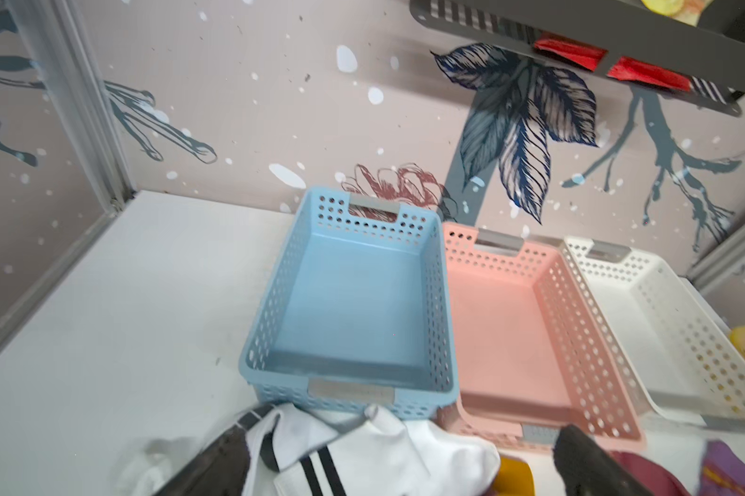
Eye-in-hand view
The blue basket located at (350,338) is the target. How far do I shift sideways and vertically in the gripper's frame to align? left 61 mm; down 185 mm
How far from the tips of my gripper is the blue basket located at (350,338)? roughly 329 mm
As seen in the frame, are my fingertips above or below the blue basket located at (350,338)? below
